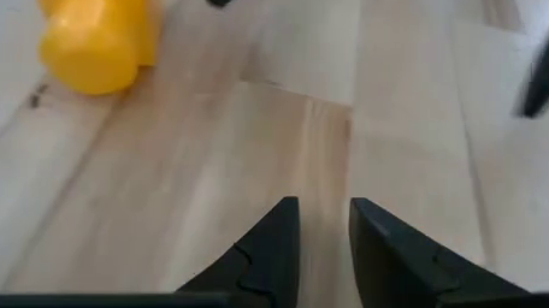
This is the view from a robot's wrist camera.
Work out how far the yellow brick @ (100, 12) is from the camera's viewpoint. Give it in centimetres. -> Around 11.5cm
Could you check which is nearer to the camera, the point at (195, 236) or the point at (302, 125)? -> The point at (195, 236)
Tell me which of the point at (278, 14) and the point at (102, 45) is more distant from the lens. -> The point at (278, 14)
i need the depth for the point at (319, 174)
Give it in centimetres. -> Around 12.4cm
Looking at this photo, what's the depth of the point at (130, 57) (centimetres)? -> Around 12.3cm
